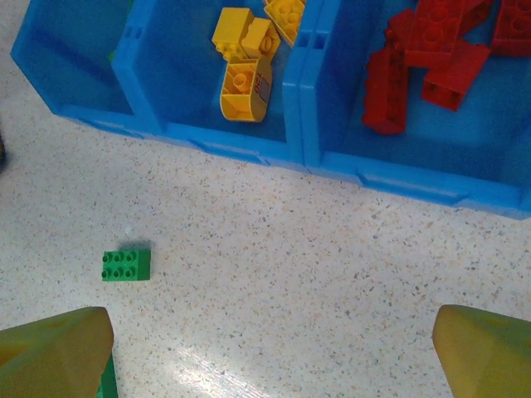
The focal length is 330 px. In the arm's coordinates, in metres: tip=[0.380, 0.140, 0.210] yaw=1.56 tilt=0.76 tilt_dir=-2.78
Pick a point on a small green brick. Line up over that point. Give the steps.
Small green brick: at (126, 265)
Spot straight below the gripper: (347, 293)
Error right in the image ≈ -0.222 m
Error up in the image ≈ 0.027 m
Image right, in the arm's axes = (cos(yaw), sin(yaw)) = (cos(1.56), sin(1.56)) = (0.011, 1.000)
Image up, in the arm's axes = (-sin(yaw), cos(yaw)) = (-1.000, 0.011)
Move = error right × image right + error up × image up = -0.222 × (0.011, 1.000) + 0.027 × (-1.000, 0.011) = (-0.029, -0.222) m
Goal = tip + move = (0.380, 0.140) + (-0.029, -0.222) = (0.351, -0.082) m
Length of the move = √((-0.029)² + (-0.222)²) = 0.224 m
Already lined up (within 0.02 m)? 0.224 ≥ 0.02, so no
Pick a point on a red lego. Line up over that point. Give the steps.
Red lego: at (446, 86)
Spot straight below the gripper: (347, 293)
Error right in the image ≈ 0.087 m
Error up in the image ≈ 0.152 m
Image right, in the arm's axes = (cos(yaw), sin(yaw)) = (cos(1.56), sin(1.56)) = (0.011, 1.000)
Image up, in the arm's axes = (-sin(yaw), cos(yaw)) = (-1.000, 0.011)
Move = error right × image right + error up × image up = 0.087 × (0.011, 1.000) + 0.152 × (-1.000, 0.011) = (-0.151, 0.089) m
Goal = tip + move = (0.380, 0.140) + (-0.151, 0.089) = (0.229, 0.229) m
Length of the move = √((-0.151)² + 0.089²) = 0.175 m
Already lined up (within 0.02 m)? 0.175 ≥ 0.02, so no
